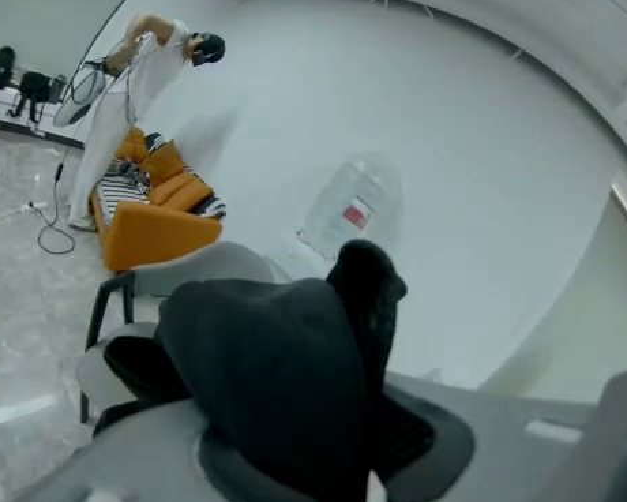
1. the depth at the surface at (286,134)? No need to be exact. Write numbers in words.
one hundred twenty-one centimetres
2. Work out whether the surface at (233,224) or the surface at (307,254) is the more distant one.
the surface at (233,224)
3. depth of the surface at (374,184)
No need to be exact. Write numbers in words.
eighty-two centimetres
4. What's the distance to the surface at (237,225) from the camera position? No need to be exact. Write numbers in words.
one hundred twenty-eight centimetres
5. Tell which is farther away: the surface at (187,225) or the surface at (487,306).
the surface at (187,225)
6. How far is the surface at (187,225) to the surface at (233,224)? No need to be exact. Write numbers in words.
twenty-nine centimetres
